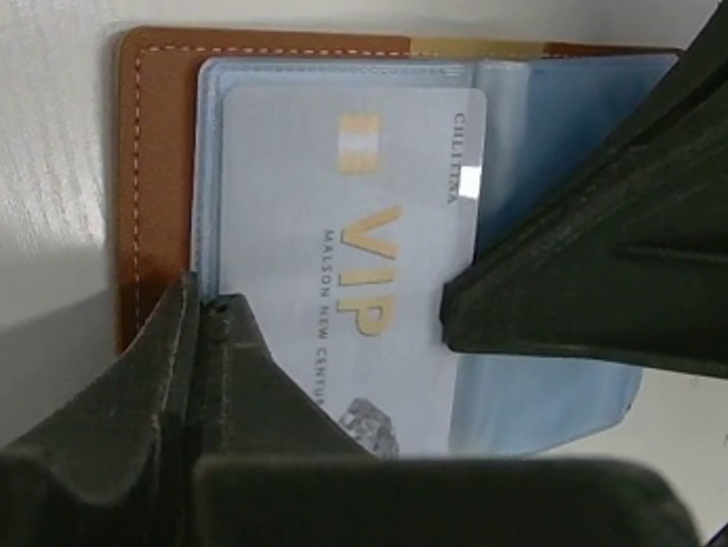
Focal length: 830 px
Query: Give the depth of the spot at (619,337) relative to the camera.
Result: 0.175 meters
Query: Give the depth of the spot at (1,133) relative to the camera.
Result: 0.125 meters
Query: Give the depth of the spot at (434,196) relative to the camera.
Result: 0.168 meters
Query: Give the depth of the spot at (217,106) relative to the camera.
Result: 0.141 meters
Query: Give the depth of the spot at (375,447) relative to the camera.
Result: 0.179 meters
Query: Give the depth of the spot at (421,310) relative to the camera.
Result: 0.174 meters
